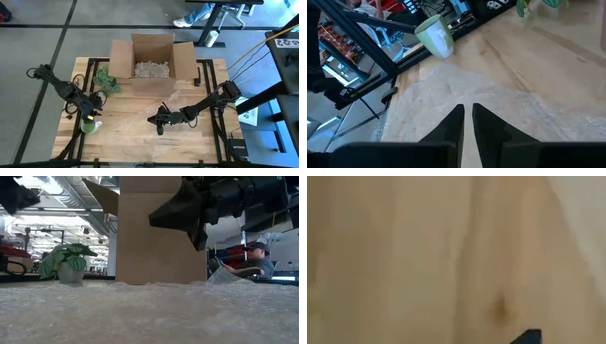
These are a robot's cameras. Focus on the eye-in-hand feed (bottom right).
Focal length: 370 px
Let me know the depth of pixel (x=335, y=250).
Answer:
27.2 centimeters.
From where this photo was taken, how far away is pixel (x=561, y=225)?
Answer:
26.4 centimeters.
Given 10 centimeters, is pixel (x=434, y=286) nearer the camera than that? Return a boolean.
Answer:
False
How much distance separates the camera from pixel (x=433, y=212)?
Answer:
27.2 centimeters.
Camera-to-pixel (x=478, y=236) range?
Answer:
26.7 centimeters.
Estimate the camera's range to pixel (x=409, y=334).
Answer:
25.8 centimeters.
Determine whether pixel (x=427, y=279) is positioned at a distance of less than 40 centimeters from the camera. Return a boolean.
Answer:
True
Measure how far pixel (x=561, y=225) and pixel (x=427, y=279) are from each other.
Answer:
10.2 centimeters.
